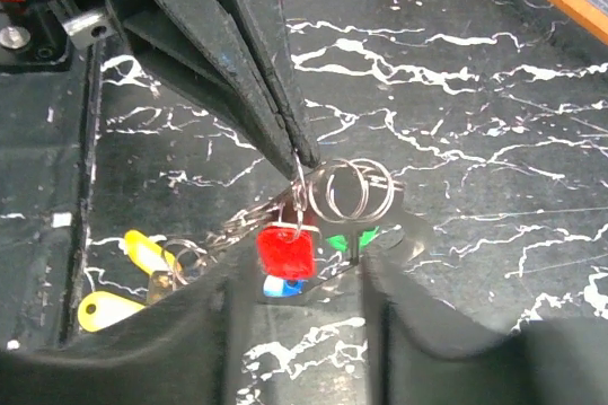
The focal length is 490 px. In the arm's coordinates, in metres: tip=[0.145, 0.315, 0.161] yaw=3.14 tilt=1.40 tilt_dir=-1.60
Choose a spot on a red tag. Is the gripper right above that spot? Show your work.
Red tag: at (285, 246)
Going straight down, the gripper lands at: (279, 356)
Error right in the picture ~ -0.005 m
Error up in the picture ~ 0.014 m
Picture right, in the arm's axes = (cos(yaw), sin(yaw)) = (cos(3.14), sin(3.14)) = (-1.000, 0.002)
Picture up, in the arm's axes = (-sin(yaw), cos(yaw)) = (-0.002, -1.000)
Move = error right * picture right + error up * picture up = -0.005 * (-1.000, 0.002) + 0.014 * (-0.002, -1.000) = (0.005, -0.014) m
New position = tip + move = (0.145, 0.315) + (0.005, -0.014) = (0.150, 0.301) m
Distance to move = sqrt(0.005**2 + (-0.014)**2) = 0.015 m
Lined up (within 0.02 m)? 0.015 < 0.02, so yes
